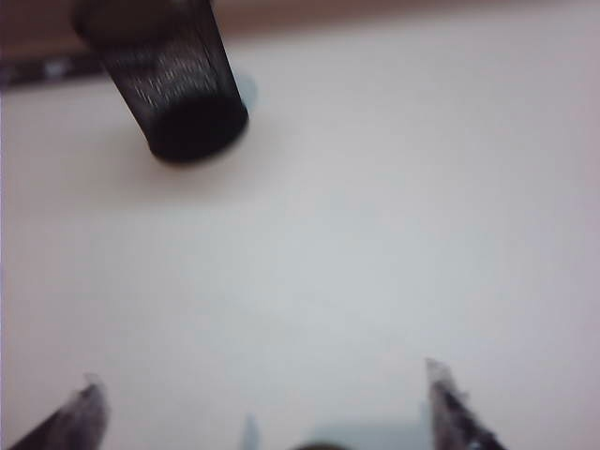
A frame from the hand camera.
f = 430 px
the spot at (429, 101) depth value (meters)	0.331
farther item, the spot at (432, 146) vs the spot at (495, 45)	spot at (495, 45)
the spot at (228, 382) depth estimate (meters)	0.224
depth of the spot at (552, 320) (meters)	0.218
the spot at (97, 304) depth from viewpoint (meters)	0.267
